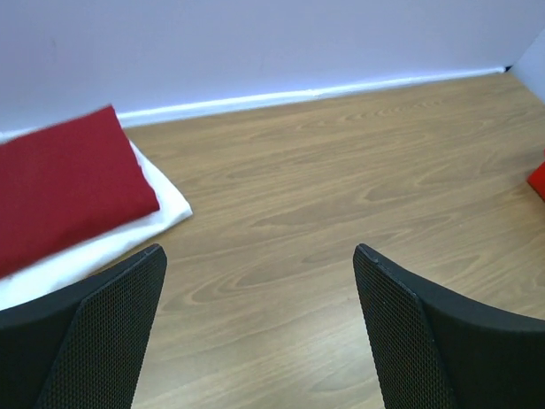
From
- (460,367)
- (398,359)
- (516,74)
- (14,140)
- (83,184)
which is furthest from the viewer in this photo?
(516,74)

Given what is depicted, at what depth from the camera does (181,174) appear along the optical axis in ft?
1.716

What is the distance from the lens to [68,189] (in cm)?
43.3

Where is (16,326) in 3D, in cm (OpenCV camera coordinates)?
(-4.9, 2.3, 6.6)

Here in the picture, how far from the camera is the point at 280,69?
62.4 cm

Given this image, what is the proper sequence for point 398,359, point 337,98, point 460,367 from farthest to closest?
point 337,98 > point 398,359 > point 460,367

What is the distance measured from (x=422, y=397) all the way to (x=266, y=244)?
1.302 feet

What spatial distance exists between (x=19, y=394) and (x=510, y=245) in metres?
0.629

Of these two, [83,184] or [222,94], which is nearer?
[83,184]

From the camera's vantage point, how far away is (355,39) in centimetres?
62.7

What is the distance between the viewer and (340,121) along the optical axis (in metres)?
0.642

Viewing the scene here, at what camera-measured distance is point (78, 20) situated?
44.6 centimetres

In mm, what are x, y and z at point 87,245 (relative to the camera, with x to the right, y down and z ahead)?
(-219, 49, 405)

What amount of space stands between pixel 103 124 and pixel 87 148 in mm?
52

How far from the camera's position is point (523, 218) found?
22.47 inches

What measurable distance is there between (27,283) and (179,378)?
0.196 m

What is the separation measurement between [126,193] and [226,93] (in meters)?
0.283

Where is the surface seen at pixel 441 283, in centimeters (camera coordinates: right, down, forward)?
(23.7, 11.1, 48.1)

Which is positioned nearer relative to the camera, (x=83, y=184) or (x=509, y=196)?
(x=83, y=184)

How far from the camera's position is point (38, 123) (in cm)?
54.1

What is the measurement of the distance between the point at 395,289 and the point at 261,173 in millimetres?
454

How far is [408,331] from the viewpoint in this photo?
0.091 m

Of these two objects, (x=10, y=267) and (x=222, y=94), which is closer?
(x=10, y=267)
